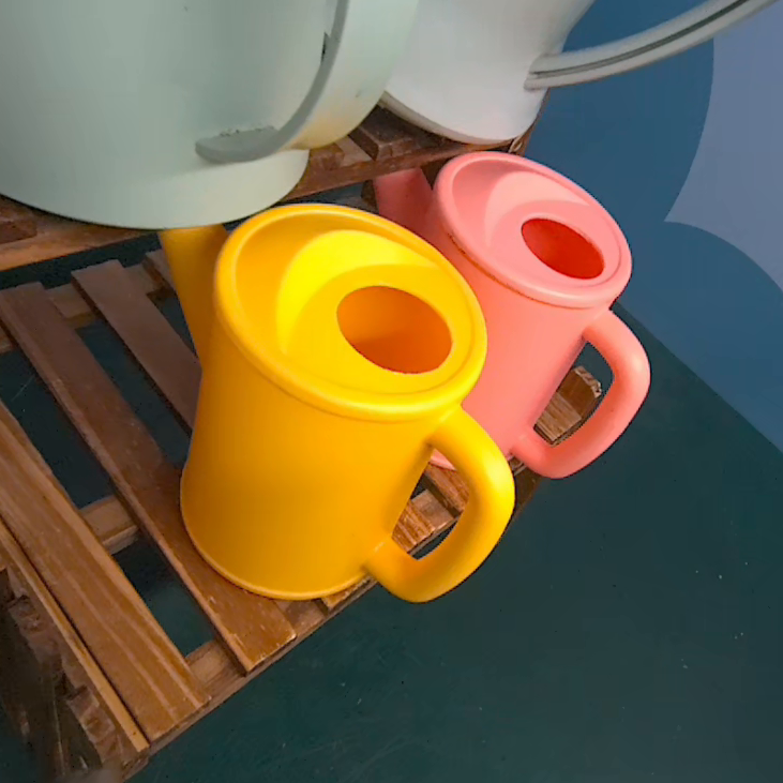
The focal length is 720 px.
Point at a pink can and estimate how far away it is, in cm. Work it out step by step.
Pixel: (528, 205)
Edge pixels: (471, 153), (601, 452)
Size in pixels = √((601 - 471)² + (452 - 153)²) = 326 px
Real size ≈ 13.6 cm
Depth = focal length · real size / size in pixels = 720 · 13.6 / 326 = 30.0 cm
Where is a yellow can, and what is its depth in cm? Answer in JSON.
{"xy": [335, 317], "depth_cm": 22.6}
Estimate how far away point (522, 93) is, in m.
0.297
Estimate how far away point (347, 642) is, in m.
0.435
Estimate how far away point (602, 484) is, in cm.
59.2
